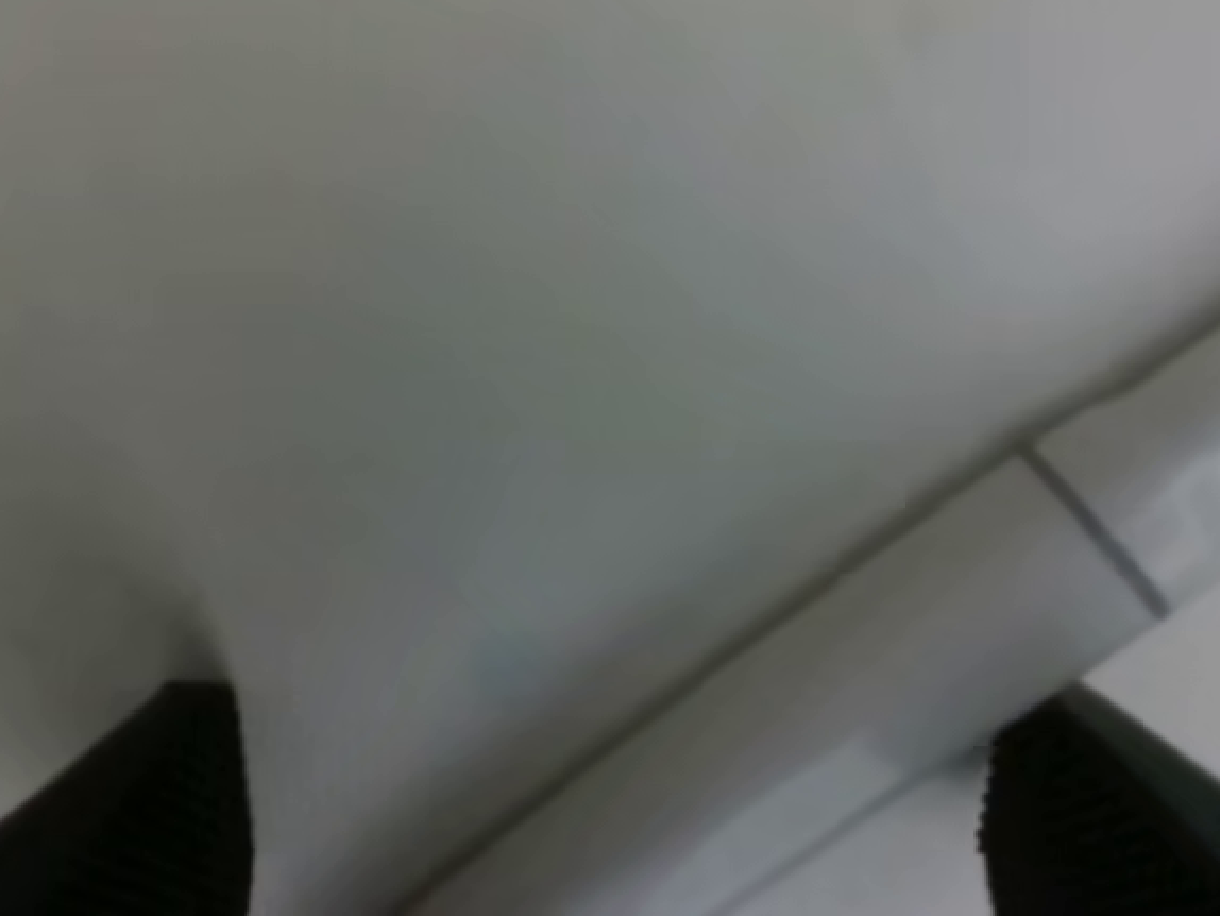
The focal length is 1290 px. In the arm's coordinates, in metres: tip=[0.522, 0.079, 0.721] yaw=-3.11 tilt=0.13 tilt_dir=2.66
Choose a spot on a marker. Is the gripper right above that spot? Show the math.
Marker: at (885, 693)
Spot straight below the gripper: (608, 711)
Error right in the picture ≈ 0.027 m
Error up in the picture ≈ -0.001 m
Picture right, in the arm's axes = (cos(yaw), sin(yaw)) = (cos(-3.11), sin(-3.11)) = (-1.000, -0.032)
Picture up, in the arm's axes = (-sin(yaw), cos(yaw)) = (0.032, -1.000)
Move = error right · picture right + error up · picture up = 0.027 · (-1.000, -0.032) + (-0.001) · (0.032, -1.000) = (-0.027, 0.000) m
Goal = tip + move = (0.522, 0.079) + (-0.027, 0.000) = (0.495, 0.079) m
Length of the move = √((-0.027)² + 0.000²) = 0.027 m
Lined up (within 0.02 m)? 0.027 ≥ 0.02, so no
